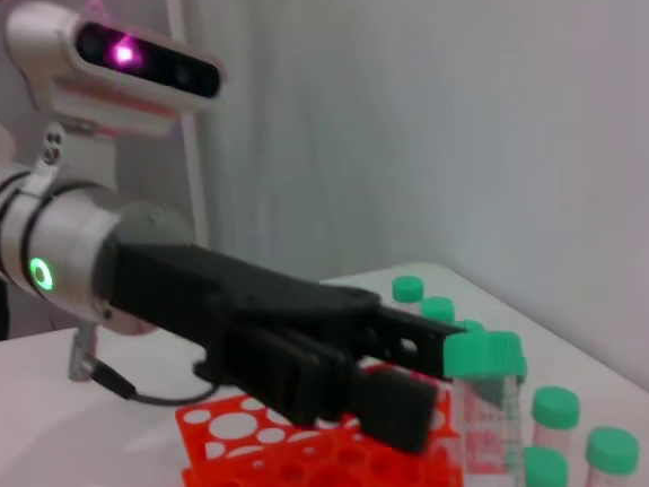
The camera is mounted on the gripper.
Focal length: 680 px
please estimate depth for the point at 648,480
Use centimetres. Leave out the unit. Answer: 45.7
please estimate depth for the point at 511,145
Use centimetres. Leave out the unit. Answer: 65.4
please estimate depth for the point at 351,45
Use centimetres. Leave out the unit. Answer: 90.2
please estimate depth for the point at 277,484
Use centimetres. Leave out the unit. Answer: 41.0
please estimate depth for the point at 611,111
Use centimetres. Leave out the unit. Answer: 54.4
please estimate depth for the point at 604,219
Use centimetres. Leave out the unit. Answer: 56.9
